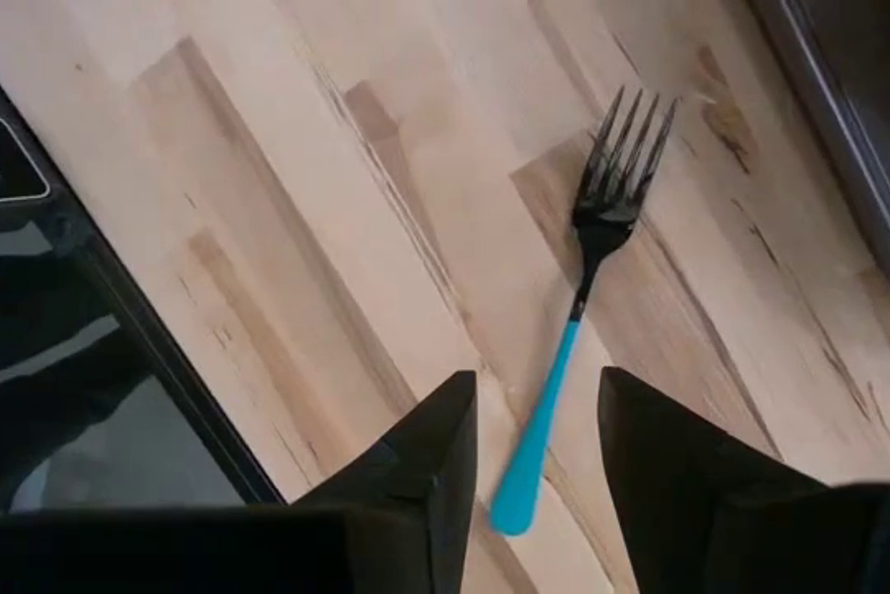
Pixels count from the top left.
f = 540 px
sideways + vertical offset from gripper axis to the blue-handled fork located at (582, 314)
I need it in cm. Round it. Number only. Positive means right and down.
(3, 3)

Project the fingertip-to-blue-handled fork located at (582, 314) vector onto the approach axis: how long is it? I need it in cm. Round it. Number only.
12

